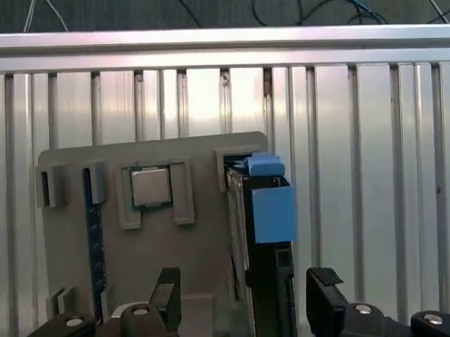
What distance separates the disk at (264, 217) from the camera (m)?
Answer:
0.172 m from the camera.
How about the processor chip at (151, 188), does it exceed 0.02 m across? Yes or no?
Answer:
yes
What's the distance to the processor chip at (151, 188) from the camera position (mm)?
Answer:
313 mm from the camera.
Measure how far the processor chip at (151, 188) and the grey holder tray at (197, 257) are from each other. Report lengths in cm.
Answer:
It comes to 7.5 cm.
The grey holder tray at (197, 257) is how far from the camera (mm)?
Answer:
Estimated at 321 mm.
